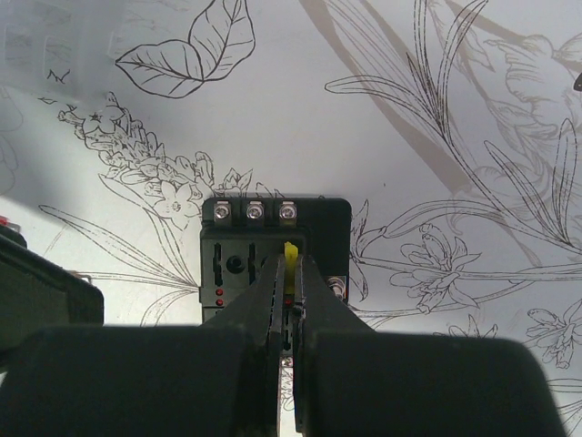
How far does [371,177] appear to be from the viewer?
17.3 centimetres

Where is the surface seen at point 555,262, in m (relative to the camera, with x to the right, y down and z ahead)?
(0.136, 0.022, 0.184)

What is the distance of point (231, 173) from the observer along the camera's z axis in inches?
6.69

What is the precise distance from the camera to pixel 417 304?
0.602 feet

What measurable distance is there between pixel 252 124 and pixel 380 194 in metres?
0.070

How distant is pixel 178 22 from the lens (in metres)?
0.159

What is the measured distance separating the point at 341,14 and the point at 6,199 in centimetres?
17.9

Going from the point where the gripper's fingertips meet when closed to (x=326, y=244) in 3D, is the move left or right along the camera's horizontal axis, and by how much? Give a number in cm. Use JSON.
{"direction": "right", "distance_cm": 2.1}

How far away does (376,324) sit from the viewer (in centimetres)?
18.4

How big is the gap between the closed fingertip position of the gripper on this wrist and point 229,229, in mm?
30

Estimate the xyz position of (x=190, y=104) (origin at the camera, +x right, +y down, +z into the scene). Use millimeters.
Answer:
(-48, -54, 165)

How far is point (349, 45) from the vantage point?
0.164 metres

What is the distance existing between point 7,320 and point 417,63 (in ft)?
0.592

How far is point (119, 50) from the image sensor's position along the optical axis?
0.525 feet

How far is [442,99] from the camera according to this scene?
0.169 m

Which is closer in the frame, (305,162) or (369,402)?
(369,402)

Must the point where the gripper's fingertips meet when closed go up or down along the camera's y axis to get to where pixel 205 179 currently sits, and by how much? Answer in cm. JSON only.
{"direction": "up", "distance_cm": 3.7}

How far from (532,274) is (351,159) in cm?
11.3

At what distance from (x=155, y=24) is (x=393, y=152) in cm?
12.4

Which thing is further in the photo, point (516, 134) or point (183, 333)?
point (516, 134)

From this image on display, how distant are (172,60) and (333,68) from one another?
7.4 cm

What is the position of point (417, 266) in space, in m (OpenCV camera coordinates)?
(0.063, 0.023, 0.181)

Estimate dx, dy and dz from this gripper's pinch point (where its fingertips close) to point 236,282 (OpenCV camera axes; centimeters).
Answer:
(-2.0, 1.0, 1.1)

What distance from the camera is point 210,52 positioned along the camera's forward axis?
0.531 feet
